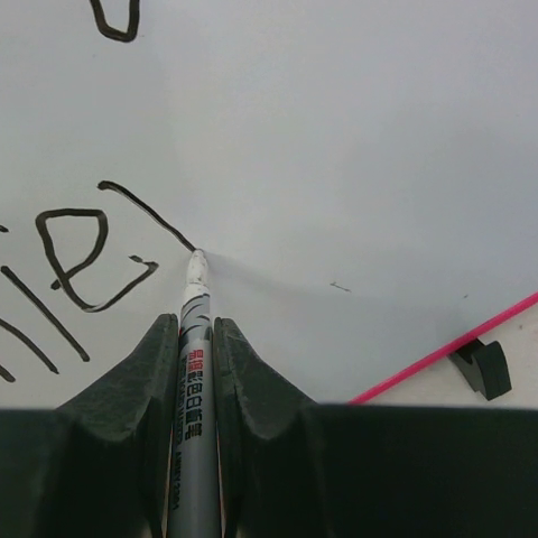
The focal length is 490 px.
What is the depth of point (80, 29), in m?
0.147
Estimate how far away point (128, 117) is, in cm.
16.1
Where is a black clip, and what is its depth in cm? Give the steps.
Location: (476, 358)
Edges: (467, 380), (505, 355)
Size in the image = sqrt((505 - 467)^2 + (380 - 355)^2) = 45 px
True size ≈ 2.2 cm
Depth = focal length * true size / size in the image = 490 * 2.2 / 45 = 24.0 cm
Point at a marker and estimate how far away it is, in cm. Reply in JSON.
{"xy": [193, 475], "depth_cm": 8.9}
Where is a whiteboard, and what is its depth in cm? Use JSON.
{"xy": [401, 154], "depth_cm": 18.4}
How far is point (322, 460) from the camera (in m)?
0.031
